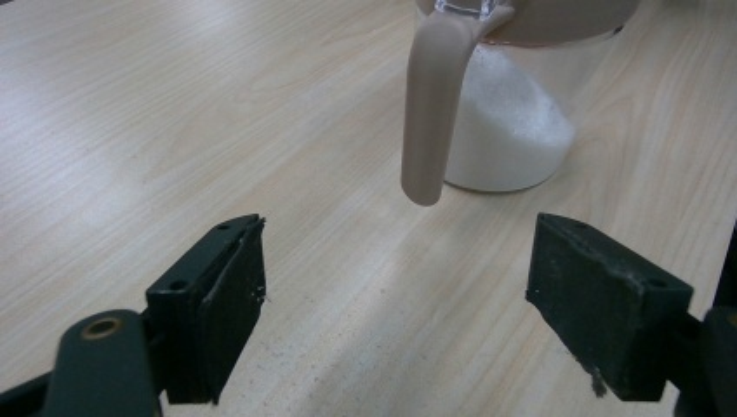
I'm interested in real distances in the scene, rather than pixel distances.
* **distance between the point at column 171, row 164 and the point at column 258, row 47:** 0.13 meters
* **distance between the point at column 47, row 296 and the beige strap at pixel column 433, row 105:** 0.18 meters
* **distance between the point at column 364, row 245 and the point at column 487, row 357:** 0.07 meters
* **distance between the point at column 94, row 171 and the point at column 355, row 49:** 0.19 meters
